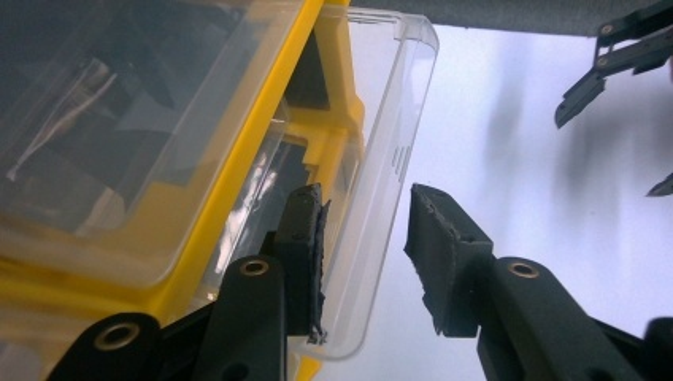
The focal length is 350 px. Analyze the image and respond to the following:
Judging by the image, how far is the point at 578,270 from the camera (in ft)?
0.879

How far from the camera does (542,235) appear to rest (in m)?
0.282

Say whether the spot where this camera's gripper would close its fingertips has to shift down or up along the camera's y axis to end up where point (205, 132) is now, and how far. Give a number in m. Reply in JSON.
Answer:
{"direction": "up", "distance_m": 0.024}

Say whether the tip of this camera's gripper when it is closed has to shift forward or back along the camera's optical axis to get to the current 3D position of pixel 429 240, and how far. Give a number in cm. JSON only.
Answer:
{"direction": "back", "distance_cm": 2.5}

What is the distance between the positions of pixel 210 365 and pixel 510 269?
0.057 m

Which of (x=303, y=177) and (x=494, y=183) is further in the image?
(x=494, y=183)

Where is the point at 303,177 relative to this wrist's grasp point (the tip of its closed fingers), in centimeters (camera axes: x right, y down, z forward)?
(-2.9, -1.6, 9.5)

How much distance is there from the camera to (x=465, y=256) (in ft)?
0.242

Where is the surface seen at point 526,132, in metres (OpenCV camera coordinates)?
(0.178, -0.055, 0.323)

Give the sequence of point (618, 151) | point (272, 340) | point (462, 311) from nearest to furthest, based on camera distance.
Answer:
point (272, 340) < point (462, 311) < point (618, 151)

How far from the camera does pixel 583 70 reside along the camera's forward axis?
342mm

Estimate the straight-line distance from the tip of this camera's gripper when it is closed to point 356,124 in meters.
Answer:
0.103

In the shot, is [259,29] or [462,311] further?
[259,29]

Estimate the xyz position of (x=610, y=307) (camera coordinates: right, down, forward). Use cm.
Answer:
(20.4, 8.7, 25.5)

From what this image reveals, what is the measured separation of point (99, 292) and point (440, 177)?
289 millimetres

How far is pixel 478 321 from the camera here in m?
0.076

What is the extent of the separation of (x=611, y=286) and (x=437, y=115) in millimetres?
203

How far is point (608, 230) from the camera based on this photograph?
27.7cm

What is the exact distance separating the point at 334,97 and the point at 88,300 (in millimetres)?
151

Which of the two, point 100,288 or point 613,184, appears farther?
point 613,184

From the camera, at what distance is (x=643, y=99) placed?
1.050 ft

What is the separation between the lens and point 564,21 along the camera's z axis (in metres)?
0.369

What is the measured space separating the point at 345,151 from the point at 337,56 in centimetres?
6.0

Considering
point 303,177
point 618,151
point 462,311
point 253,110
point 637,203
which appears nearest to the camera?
point 462,311

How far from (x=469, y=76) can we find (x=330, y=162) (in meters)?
0.231

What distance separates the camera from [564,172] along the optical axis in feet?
0.989

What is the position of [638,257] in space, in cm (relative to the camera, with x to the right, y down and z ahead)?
(23.5, 5.2, 26.6)
